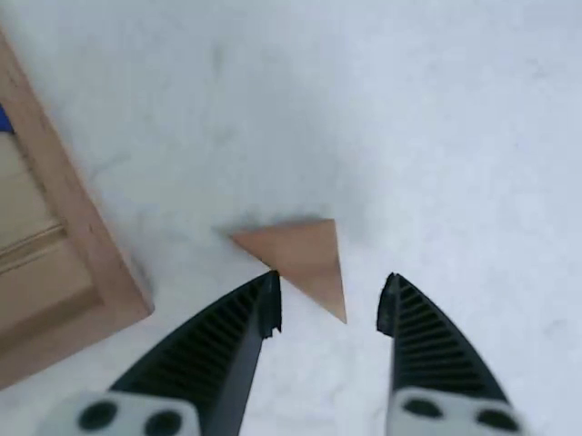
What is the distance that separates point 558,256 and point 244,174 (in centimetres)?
12.6

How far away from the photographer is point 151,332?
13.5cm

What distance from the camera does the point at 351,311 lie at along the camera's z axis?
147 millimetres

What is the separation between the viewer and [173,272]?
135 millimetres

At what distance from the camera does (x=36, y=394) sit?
13.0 cm

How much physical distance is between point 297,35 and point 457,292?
10.8cm

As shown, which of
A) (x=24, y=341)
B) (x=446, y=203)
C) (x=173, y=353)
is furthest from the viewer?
(x=446, y=203)

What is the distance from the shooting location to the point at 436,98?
0.483ft

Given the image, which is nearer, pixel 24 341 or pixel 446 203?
pixel 24 341

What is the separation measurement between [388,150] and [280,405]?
3.86 inches

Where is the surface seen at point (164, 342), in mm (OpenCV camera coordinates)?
(-32, 29, 95)

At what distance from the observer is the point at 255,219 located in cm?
13.9

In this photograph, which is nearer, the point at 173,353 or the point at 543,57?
the point at 173,353

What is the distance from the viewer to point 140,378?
0.276 ft

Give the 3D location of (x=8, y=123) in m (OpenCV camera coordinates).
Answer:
(-0.087, -0.028, 0.122)

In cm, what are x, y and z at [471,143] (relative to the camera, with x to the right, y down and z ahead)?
(6.2, -2.7, 15.1)

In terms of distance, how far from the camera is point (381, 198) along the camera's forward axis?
0.147 m

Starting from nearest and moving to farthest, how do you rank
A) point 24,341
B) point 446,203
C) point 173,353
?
1. point 173,353
2. point 24,341
3. point 446,203

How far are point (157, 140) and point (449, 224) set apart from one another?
106 millimetres

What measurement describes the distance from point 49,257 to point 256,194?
6.7 cm

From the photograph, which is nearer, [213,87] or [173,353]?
[173,353]

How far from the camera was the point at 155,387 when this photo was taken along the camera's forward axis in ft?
0.270

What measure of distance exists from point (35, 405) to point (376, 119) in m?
0.147
